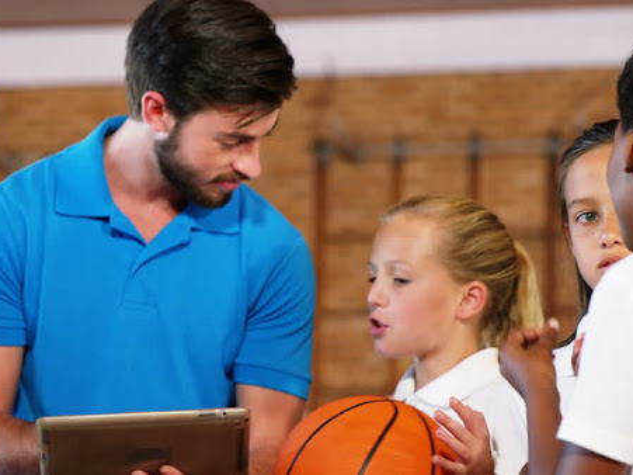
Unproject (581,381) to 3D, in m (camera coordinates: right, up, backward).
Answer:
(0.32, -0.17, -1.30)

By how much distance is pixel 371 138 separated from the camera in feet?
21.5

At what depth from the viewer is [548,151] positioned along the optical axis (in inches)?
248

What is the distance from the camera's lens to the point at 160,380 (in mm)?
2322

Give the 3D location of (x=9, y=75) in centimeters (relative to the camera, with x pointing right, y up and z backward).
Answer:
(-195, 103, -672)

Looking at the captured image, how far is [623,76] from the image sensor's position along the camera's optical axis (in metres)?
1.45

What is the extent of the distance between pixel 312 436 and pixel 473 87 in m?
4.83

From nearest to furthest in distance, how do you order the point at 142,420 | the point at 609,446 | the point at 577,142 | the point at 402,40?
the point at 609,446
the point at 142,420
the point at 577,142
the point at 402,40

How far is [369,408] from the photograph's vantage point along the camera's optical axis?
1.98m

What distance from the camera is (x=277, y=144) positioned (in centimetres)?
668

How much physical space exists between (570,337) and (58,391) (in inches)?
43.1

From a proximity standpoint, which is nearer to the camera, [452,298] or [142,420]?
[142,420]

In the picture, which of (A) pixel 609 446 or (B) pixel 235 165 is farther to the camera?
(B) pixel 235 165

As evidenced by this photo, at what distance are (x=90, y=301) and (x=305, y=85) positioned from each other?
441 cm

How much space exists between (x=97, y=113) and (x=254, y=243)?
4.61 metres

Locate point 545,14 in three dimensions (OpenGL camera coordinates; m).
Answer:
(1.28, 1.25, -6.04)

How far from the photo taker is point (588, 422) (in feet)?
4.20

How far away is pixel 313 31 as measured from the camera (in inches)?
248

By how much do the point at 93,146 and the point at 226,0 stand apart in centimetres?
47

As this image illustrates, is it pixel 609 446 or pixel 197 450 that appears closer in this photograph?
pixel 609 446

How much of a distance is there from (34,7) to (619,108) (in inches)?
197

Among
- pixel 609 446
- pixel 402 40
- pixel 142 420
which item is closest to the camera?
pixel 609 446

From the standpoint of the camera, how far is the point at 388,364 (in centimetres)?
641
